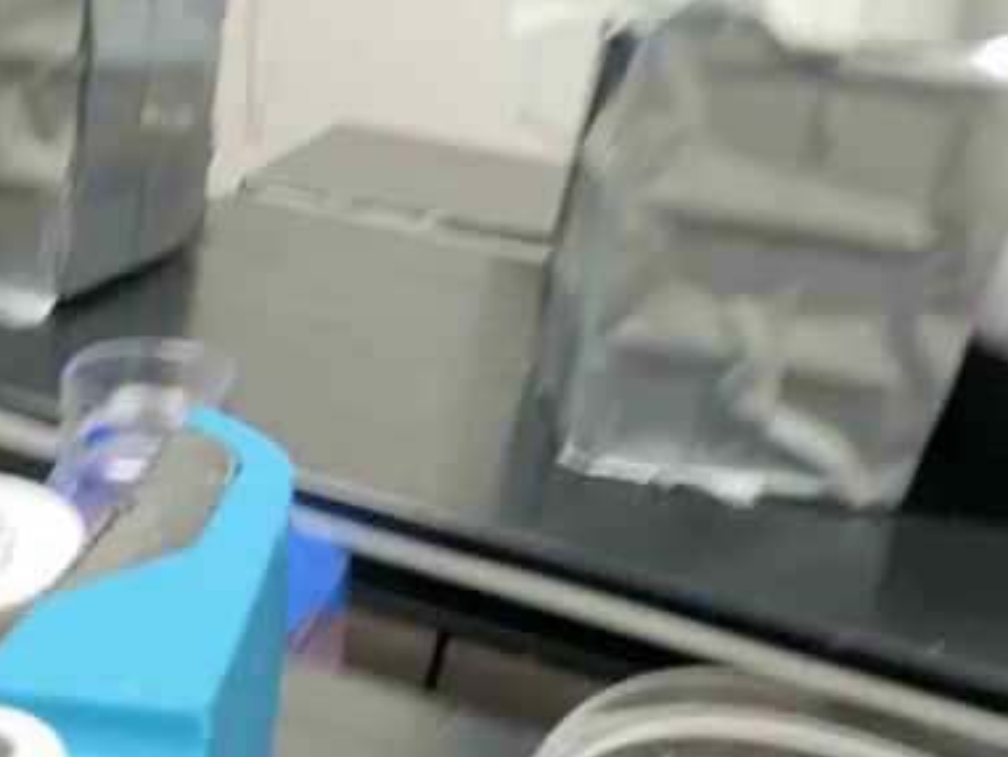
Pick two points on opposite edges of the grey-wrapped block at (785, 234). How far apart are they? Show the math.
Real span ≈ 11.1 cm
Edges: (748, 498), (812, 50)
Span in pixels = √((812 - 748)² + (498 - 50)²) = 453 px
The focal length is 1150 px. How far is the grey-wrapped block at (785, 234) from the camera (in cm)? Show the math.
Distance = focal length · real span / span in pixels = 1150 · 11.1 / 453 = 28.2 cm
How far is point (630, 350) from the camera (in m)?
0.29
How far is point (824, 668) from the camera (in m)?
0.23
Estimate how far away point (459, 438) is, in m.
0.30
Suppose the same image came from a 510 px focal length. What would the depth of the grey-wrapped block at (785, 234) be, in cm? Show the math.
Distance = focal length · real span / span in pixels = 510 · 11.1 / 453 = 12.5 cm
